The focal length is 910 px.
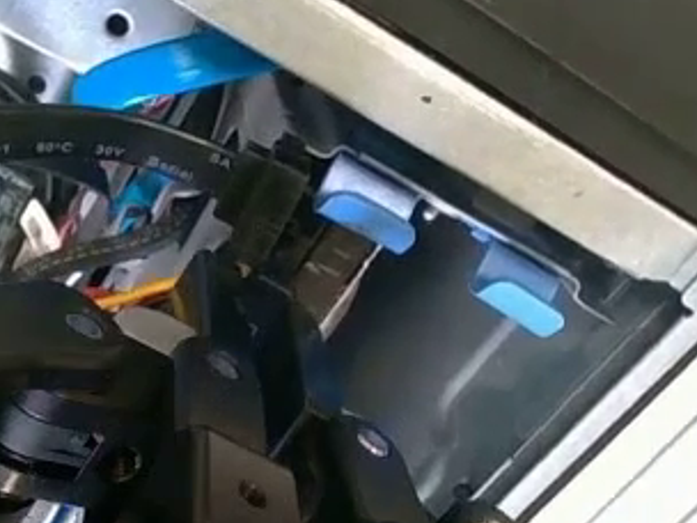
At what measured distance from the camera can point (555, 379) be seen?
17.9 centimetres

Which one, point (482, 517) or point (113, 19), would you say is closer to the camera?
point (482, 517)

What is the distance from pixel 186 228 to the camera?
0.561 ft

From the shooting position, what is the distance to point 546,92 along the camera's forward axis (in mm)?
131

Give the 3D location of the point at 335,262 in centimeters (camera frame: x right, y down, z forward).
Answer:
(-0.2, 0.0, 15.6)

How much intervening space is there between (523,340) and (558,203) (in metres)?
0.061

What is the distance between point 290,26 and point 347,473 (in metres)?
0.058

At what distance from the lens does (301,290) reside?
157 mm

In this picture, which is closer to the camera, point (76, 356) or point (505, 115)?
point (76, 356)

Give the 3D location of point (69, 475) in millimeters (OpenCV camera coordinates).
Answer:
(-33, 25, 102)

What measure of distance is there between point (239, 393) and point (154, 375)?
0.036ft

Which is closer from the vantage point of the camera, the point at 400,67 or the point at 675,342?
the point at 400,67

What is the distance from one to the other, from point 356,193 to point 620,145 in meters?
0.038

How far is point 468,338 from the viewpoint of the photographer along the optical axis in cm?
21.1

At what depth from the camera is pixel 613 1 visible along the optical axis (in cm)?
12.7

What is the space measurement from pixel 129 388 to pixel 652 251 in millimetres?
83

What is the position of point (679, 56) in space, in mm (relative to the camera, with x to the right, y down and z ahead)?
(44, -27, 132)

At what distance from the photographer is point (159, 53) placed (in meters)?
0.131

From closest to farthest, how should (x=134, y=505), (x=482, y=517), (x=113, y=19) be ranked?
(x=134, y=505) → (x=482, y=517) → (x=113, y=19)

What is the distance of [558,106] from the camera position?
0.132 metres

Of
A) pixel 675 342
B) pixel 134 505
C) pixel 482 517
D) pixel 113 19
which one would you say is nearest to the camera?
pixel 134 505

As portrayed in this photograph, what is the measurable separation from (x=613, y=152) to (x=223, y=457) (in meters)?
0.076

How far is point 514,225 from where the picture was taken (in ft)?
0.496
